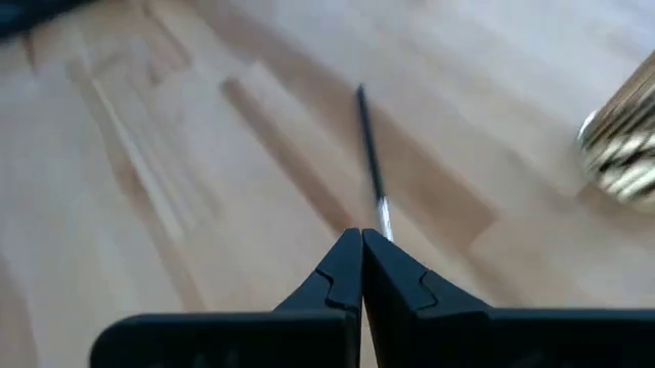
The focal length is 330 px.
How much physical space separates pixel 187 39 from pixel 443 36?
0.785 ft

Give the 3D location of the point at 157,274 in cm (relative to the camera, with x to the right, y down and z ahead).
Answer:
(-11.2, 5.7, 20.8)

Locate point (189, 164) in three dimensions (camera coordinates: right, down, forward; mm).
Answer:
(-108, -15, 246)

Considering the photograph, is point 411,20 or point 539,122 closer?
point 539,122

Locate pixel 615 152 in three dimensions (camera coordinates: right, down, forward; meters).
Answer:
(0.167, -0.019, 0.195)

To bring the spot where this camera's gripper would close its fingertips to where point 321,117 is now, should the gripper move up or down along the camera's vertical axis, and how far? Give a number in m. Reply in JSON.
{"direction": "up", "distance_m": 0.071}

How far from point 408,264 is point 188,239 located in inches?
7.08

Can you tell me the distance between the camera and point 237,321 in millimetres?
34

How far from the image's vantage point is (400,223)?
20.8 centimetres

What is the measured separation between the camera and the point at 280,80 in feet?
0.916

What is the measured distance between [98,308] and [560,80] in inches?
14.03

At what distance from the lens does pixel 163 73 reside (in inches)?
11.74

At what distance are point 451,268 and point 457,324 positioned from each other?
0.160 m

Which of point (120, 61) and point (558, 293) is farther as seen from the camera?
point (120, 61)

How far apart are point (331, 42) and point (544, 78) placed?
177 mm

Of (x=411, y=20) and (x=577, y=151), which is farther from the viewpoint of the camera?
(x=411, y=20)

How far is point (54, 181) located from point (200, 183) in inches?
4.66

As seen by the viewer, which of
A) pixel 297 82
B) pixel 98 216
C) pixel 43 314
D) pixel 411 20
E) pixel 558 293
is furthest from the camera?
pixel 411 20

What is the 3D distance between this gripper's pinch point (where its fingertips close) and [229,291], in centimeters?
12.4

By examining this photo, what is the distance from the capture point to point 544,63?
260mm

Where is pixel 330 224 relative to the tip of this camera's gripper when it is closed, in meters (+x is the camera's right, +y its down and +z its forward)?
(-0.013, 0.007, 0.103)

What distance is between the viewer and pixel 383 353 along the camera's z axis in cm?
7.9

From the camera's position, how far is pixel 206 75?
11.47 inches

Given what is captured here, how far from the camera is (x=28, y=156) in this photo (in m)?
0.265

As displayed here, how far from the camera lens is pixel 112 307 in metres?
0.200

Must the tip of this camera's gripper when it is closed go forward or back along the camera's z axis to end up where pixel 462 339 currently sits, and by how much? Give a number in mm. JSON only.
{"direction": "back", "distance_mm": 66}

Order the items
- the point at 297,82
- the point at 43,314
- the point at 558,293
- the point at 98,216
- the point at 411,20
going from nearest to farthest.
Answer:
1. the point at 558,293
2. the point at 43,314
3. the point at 98,216
4. the point at 297,82
5. the point at 411,20
